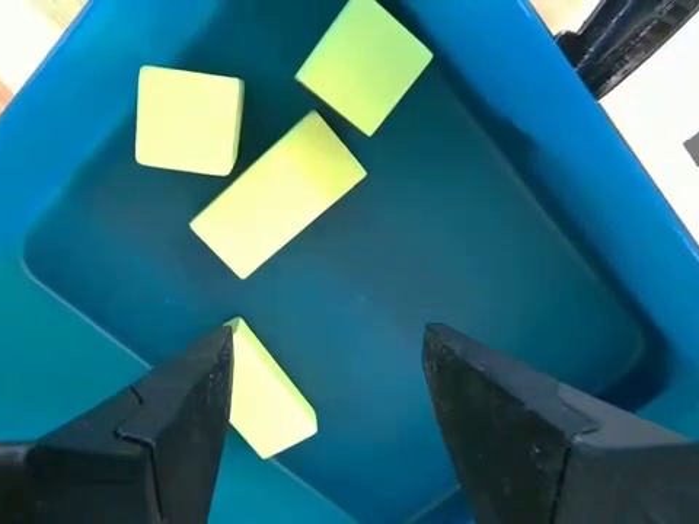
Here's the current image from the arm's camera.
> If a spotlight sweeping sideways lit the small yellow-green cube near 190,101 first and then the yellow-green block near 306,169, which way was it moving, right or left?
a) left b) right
b)
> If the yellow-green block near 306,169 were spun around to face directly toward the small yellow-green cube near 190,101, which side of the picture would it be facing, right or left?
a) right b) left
b)
